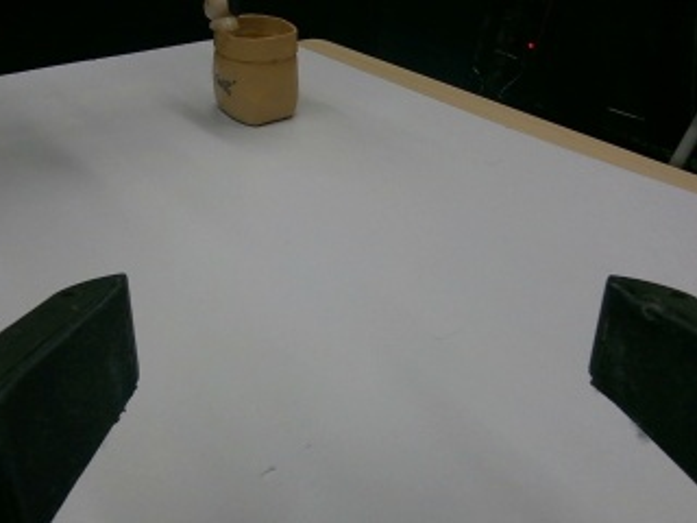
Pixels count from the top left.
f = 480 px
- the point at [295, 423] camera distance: 0.202 m
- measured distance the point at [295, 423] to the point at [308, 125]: 0.304 m
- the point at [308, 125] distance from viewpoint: 0.435 m
